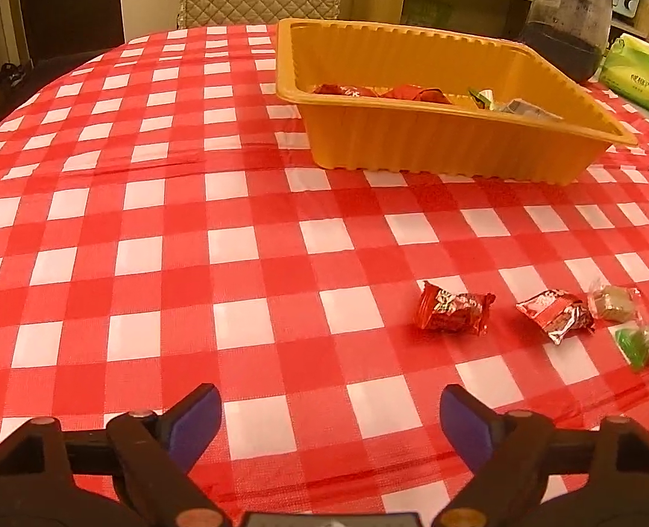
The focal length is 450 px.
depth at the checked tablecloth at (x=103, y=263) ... 239 millimetres
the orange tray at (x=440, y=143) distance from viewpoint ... 293 millimetres
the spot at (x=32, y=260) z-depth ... 236 millimetres
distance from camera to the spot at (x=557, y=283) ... 255 millimetres
